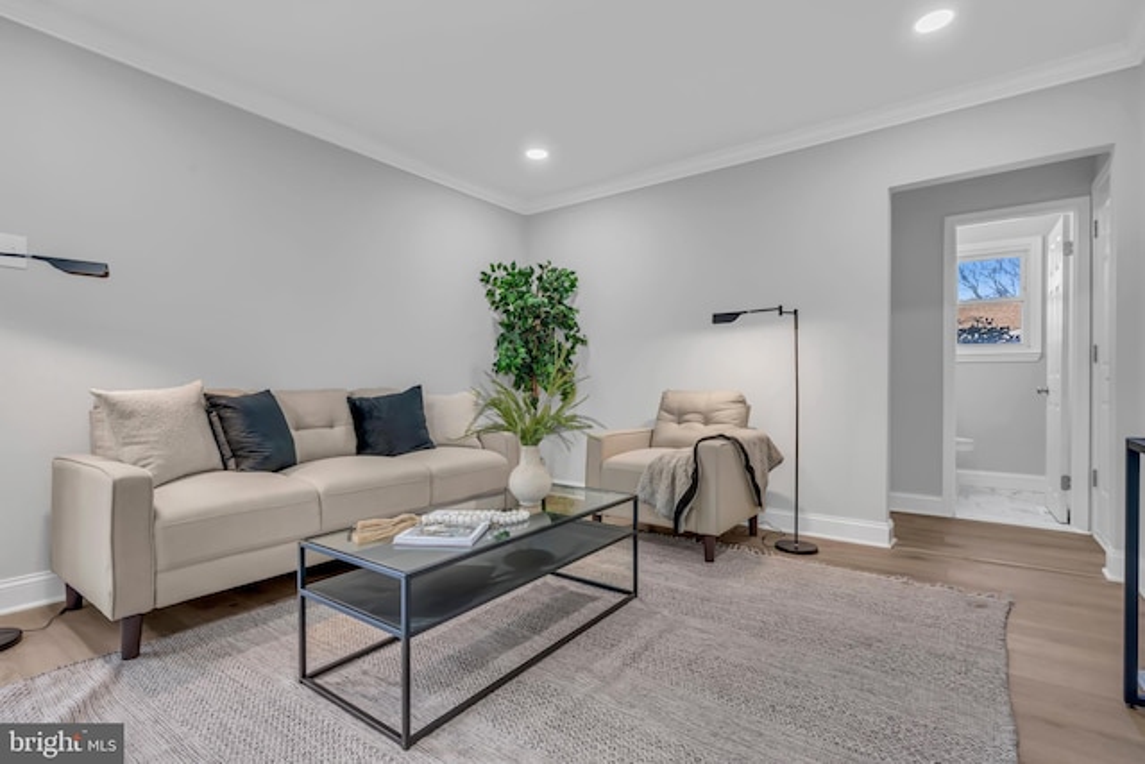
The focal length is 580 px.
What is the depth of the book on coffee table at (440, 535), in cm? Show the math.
Opposite edges: (394, 537), (484, 535)
Physical size ≈ 29.2 cm
Apparent size = √((484 − 394)² + (537 − 535)²) = 90 px
Distance from the camera = focal length × physical size / apparent size = 580 × 29.2 / 90 = 188.2 cm
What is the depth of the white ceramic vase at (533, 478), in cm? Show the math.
Opposite edges: (531, 445), (531, 511)
Physical size ≈ 27.1 cm
Apparent size = 511 − 445 = 66 px
Distance from the camera = focal length × physical size / apparent size = 580 × 27.1 / 66 = 238.2 cm
